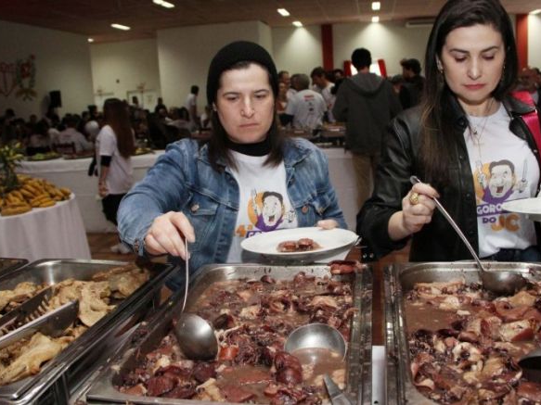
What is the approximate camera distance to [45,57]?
13.1 metres

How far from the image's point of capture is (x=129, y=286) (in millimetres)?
1509

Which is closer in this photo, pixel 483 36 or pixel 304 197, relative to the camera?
pixel 483 36

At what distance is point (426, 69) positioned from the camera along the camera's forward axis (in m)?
1.71

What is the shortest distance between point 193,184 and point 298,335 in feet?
2.74

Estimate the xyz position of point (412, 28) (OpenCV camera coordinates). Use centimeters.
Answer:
(422, -518, 1510)

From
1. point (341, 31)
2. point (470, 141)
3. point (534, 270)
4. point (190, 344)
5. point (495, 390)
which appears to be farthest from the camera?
point (341, 31)

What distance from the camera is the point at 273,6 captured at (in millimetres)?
11251

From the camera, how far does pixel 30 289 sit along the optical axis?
5.22ft

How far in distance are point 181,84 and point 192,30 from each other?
1510mm

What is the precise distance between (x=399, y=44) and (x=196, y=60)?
20.1 ft

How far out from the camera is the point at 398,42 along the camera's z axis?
603 inches

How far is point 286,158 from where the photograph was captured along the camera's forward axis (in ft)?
6.36

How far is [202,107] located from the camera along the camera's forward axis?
14.3 meters

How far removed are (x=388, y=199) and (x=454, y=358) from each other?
28.6 inches

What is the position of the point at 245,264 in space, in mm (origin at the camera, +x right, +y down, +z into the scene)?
(-78, 193, 1591)

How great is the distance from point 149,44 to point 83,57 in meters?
2.91

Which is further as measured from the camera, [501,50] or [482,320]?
[501,50]

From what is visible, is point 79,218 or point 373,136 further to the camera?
point 373,136

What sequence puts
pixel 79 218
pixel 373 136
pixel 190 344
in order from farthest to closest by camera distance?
pixel 373 136
pixel 79 218
pixel 190 344

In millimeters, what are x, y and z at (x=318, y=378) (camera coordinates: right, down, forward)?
(96, 352, 1018)

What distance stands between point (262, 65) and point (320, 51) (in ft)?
47.2

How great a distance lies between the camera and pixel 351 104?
5544 mm
